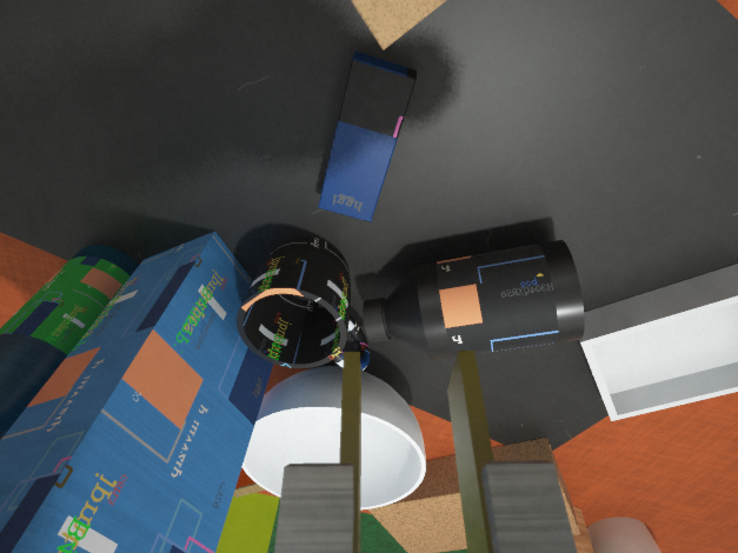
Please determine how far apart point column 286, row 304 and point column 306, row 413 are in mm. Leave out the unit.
144

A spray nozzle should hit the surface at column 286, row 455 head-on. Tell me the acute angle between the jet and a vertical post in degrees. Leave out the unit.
68

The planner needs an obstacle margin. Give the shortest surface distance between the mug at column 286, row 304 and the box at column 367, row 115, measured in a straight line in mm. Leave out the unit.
32

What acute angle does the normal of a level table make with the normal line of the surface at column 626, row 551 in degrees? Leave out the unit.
83

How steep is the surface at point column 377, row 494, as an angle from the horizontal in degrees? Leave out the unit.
87

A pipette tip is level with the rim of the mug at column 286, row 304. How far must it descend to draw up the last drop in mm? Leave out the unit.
61

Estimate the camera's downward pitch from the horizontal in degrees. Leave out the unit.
52

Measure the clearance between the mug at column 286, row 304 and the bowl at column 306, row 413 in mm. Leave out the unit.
16

